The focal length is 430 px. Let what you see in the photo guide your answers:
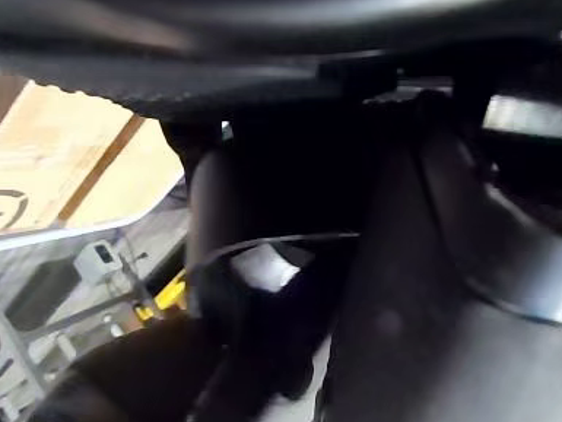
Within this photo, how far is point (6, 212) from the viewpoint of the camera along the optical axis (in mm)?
487

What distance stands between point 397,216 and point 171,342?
5.85 inches

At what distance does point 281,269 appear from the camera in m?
0.159

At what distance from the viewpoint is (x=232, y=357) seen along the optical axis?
17.1 cm

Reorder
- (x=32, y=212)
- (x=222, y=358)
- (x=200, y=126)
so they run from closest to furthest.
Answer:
(x=200, y=126) < (x=222, y=358) < (x=32, y=212)

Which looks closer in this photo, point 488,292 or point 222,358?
point 488,292

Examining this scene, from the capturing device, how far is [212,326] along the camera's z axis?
0.184m

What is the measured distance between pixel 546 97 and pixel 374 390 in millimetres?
48

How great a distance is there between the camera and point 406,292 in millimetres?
61

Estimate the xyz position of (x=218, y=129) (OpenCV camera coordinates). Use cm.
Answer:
(-1.8, -2.3, 12.2)

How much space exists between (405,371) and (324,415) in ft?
0.098

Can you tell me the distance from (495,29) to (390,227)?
3.0 cm

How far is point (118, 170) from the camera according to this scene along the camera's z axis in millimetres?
531

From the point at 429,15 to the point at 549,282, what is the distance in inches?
1.16

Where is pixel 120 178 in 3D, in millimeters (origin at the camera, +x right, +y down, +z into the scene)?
(-201, -40, 551)

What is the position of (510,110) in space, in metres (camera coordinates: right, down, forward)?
(0.026, -0.011, 0.048)

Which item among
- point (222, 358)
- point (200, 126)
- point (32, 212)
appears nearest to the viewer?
point (200, 126)

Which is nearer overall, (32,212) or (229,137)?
(229,137)

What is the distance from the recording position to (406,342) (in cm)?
6.1

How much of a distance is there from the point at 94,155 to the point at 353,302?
0.471 m

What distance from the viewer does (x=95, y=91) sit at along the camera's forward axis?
0.066 meters

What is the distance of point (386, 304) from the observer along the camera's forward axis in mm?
65

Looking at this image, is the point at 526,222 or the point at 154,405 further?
the point at 154,405
